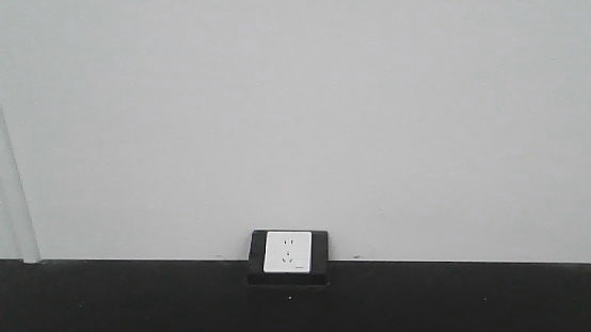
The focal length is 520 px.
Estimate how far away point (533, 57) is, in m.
0.89
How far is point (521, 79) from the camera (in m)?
0.91
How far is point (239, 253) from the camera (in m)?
1.04
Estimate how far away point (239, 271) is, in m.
1.02
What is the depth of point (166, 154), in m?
0.96
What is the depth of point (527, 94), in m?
0.92
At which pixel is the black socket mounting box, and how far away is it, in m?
(275, 257), 0.970 m
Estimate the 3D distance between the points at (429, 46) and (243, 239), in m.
0.50
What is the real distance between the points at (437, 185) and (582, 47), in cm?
33.3
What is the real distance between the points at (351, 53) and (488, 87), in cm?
24.3
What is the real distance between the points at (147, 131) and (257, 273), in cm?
32.4
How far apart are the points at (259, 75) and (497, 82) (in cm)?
41.0
